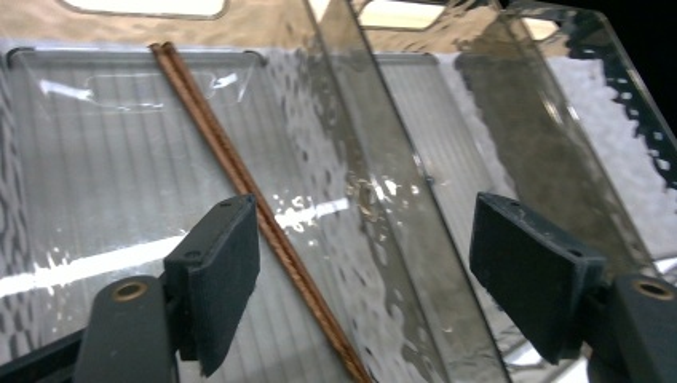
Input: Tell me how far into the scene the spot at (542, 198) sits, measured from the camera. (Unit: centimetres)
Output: 29.6 centimetres
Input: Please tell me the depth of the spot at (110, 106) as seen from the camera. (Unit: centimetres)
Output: 20.6 centimetres
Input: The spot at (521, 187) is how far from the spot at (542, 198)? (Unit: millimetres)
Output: 21 millimetres
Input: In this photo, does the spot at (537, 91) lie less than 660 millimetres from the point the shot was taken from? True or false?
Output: true
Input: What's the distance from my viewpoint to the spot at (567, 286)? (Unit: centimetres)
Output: 6.9 centimetres
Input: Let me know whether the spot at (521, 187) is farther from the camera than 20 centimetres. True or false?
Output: true
